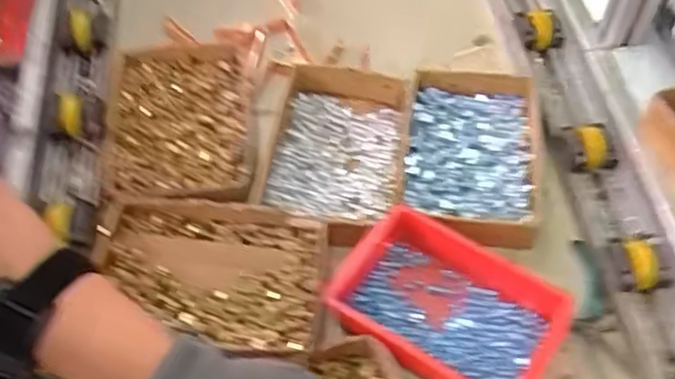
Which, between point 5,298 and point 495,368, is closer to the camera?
point 5,298

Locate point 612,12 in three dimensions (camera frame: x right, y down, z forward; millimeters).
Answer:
(325, -210, 830)

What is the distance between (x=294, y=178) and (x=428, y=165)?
0.492 ft

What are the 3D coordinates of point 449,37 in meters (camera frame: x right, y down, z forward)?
(0.153, -0.208, 0.966)

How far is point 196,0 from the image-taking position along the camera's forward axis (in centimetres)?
108.0

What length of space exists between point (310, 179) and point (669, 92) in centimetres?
39.0

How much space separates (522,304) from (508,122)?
24.2 centimetres

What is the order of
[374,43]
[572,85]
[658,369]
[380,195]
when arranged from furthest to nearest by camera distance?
[374,43], [572,85], [380,195], [658,369]

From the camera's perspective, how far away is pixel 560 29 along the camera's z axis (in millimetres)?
881

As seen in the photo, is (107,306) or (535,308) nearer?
(107,306)

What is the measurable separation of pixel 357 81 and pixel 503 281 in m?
0.31

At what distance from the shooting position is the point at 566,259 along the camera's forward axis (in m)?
0.74

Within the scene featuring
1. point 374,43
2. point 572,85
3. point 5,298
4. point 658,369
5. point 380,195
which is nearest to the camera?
point 5,298

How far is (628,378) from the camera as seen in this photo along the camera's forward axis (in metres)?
0.65

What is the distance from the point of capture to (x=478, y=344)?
0.68 m

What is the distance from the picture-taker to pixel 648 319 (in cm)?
66.8

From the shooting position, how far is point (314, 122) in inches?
33.06

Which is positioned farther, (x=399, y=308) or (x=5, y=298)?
(x=399, y=308)

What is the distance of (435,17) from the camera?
999 millimetres

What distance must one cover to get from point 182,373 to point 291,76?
547 mm

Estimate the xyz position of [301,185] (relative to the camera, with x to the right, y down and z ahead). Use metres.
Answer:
(-0.039, -0.004, 0.784)

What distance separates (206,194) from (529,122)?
1.262 ft

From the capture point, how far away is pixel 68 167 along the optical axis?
0.80 metres
